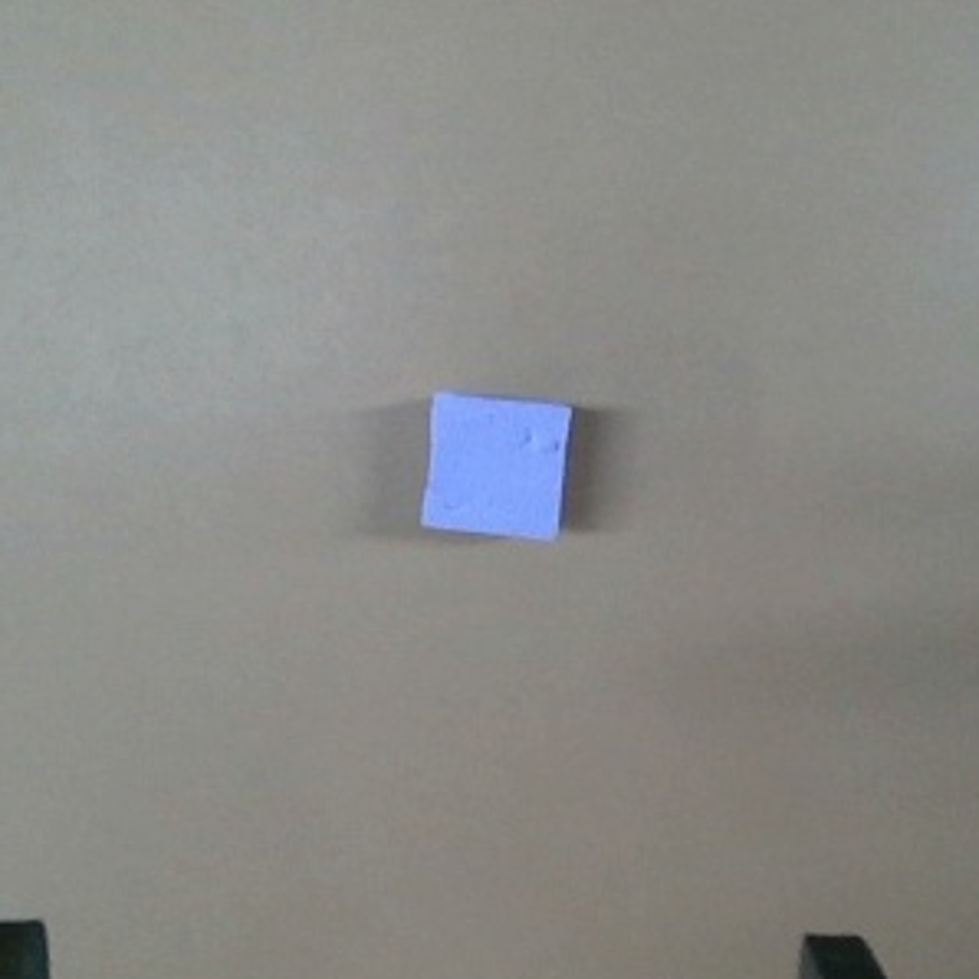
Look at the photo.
Query: The purple block at 500,451 less wide than 32 mm? Return a boolean.
Result: false
Query: I'd like the distance from the camera to the purple block at 500,451. Answer in a sentence.
Result: I'd say 559 mm.
